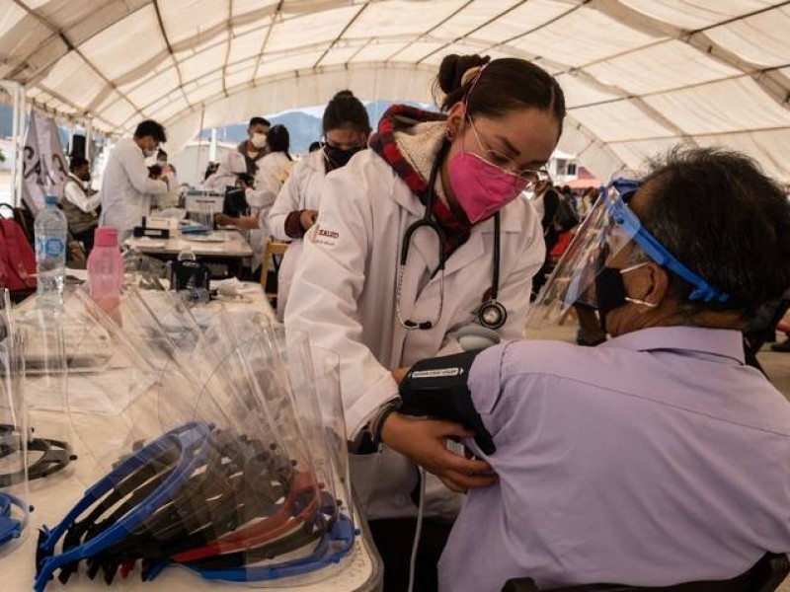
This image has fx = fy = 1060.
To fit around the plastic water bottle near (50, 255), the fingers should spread 0.2 feet.
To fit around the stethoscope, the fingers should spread 0.6 feet.
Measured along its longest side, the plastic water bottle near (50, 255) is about 0.8 feet.
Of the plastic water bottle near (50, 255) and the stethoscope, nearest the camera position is the stethoscope.
